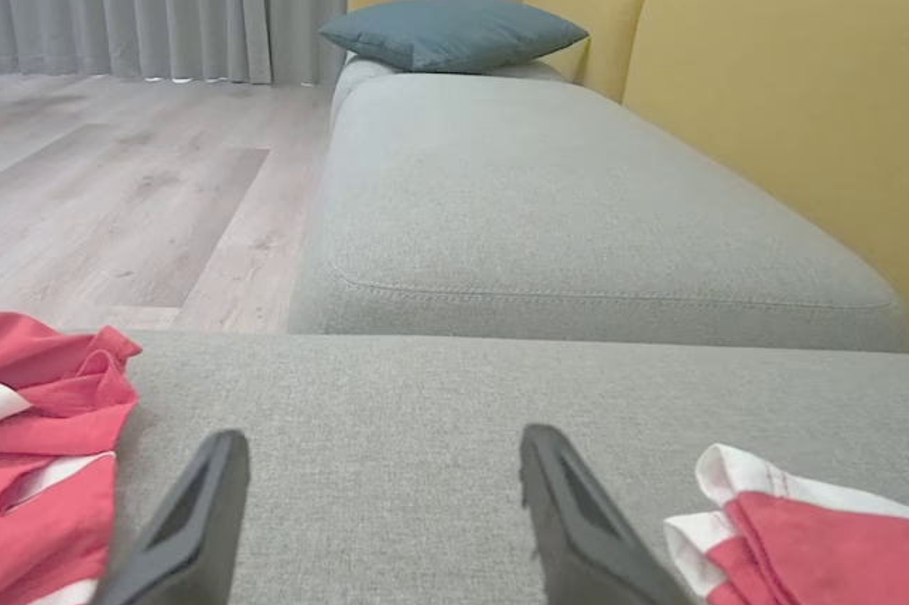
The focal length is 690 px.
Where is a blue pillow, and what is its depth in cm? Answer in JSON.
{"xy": [453, 30], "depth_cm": 153.9}
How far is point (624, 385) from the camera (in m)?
0.37
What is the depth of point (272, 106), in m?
3.01
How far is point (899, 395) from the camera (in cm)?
37.2
